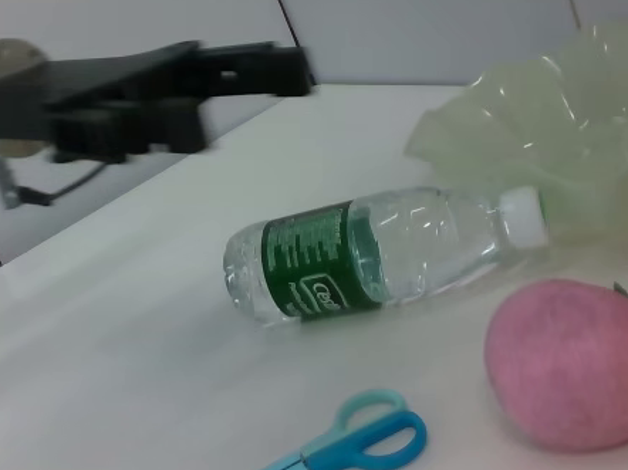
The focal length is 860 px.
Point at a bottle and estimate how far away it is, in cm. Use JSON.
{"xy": [397, 246], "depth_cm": 45.0}
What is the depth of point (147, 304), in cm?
63.3
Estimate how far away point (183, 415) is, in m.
0.478
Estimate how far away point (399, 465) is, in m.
0.367
